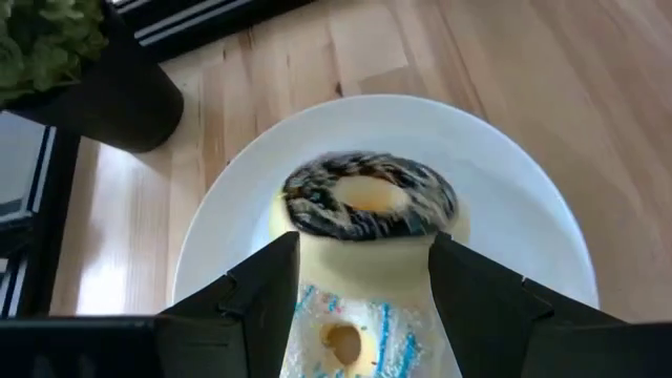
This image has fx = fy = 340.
### Give me the direct distance from the chocolate-iced donut located at (366,197) to the white plate located at (525,210). Measure in cm.
8.2cm.

### How far does the spot at (495,49) sit from the spot at (652,151), in cm?
9.2cm.

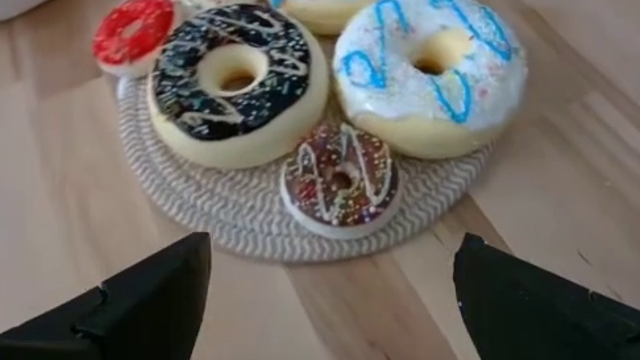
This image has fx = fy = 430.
### Give me the direct distance from the spot at (294,311) to the chocolate donut located at (229,79). Measure in cm.
10.3cm.

### How far does the brown sprinkled donut located at (337,177) sit from the red donut located at (133,27), in cm?
13.1cm.

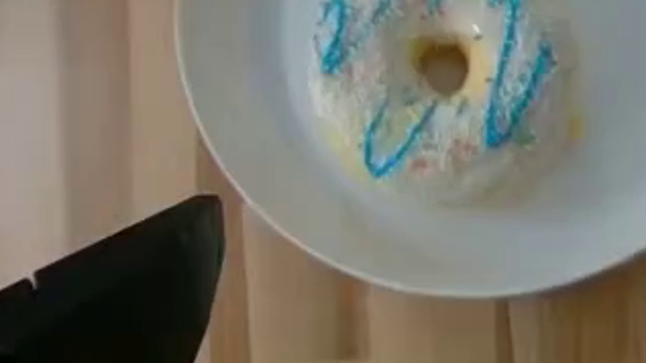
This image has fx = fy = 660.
### Give me the direct distance from the spot at (111,23) to the spot at (524,41). Measure in cm.
16.2cm.

### How far does the spot at (357,302) sit from the spot at (408,37), in cm?
8.7cm.

